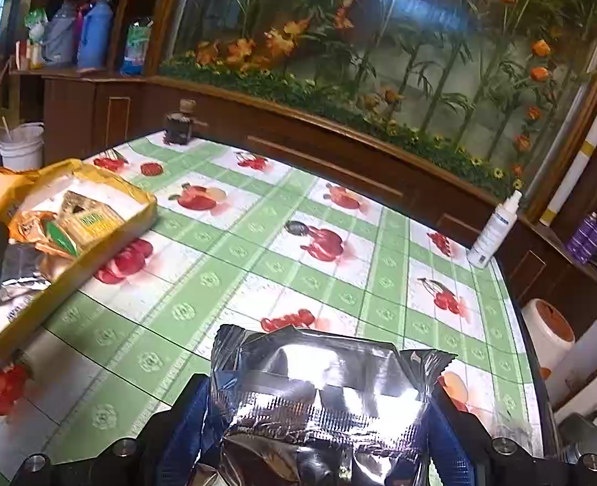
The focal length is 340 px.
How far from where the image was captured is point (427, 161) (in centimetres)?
126.7

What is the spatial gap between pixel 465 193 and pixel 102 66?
1765 mm

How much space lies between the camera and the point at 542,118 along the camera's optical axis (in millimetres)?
1081

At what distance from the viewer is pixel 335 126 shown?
1271 mm

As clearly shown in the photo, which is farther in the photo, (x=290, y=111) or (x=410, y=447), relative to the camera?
(x=290, y=111)

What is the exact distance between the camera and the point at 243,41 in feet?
3.982

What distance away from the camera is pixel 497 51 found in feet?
3.363

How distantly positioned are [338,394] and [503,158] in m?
1.475

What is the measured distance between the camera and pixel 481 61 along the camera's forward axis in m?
1.069

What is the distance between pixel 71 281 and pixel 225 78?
125.2 cm

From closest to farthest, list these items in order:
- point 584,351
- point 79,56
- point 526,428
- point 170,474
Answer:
point 170,474 < point 526,428 < point 584,351 < point 79,56

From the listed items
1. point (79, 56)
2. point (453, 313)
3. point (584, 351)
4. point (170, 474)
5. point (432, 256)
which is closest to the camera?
point (170, 474)

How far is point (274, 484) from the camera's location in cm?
7.4

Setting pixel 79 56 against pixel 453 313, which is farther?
pixel 79 56

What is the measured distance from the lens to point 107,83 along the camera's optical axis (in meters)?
1.228

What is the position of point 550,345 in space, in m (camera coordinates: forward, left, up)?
(0.943, -0.921, -0.342)

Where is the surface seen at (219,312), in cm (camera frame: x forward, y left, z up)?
(33.6, 8.1, -6.9)

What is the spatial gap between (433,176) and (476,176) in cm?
20.4

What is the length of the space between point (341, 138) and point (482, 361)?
1.056 meters

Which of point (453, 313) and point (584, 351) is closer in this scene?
point (453, 313)

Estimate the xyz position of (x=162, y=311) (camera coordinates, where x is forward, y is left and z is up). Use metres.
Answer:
(0.312, 0.135, -0.065)

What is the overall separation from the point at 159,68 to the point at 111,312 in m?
1.433

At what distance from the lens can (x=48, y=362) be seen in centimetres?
22.3
